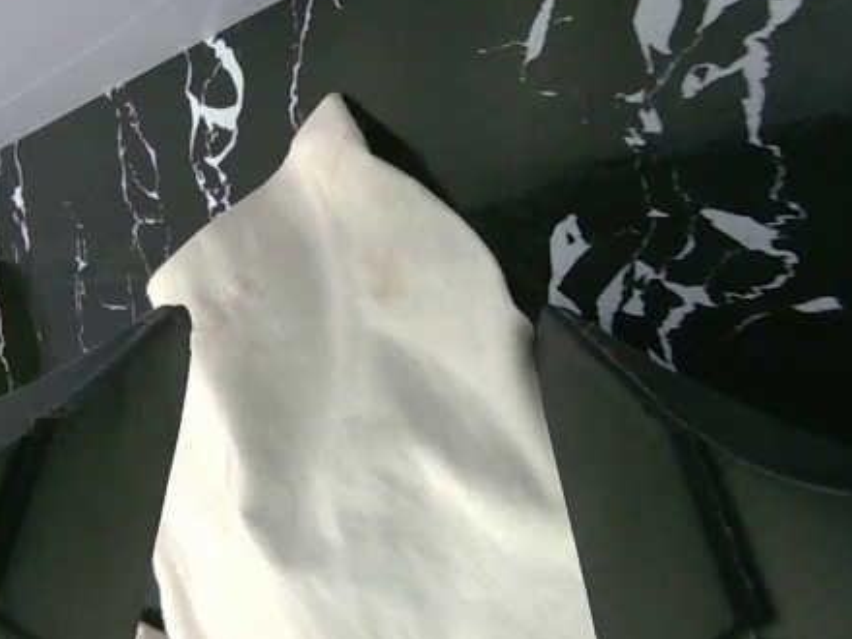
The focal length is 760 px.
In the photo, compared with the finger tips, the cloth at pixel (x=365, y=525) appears lower.
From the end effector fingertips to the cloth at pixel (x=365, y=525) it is 6 centimeters.
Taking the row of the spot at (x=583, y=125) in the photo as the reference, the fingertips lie below it.
